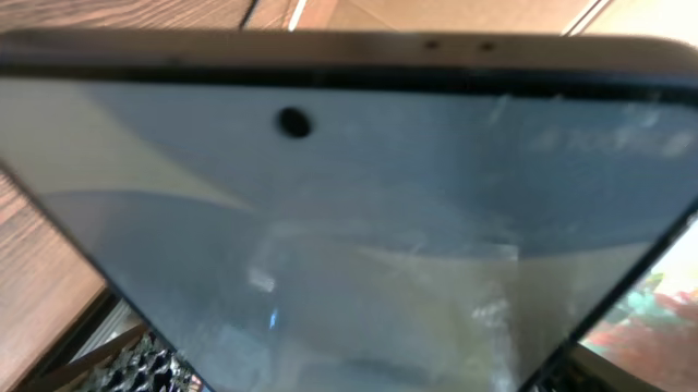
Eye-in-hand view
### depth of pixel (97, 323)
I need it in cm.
Around 32.1 cm

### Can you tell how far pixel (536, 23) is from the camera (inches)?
Around 27.5 in

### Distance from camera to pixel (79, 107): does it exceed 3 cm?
Yes

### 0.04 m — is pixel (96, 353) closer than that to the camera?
No

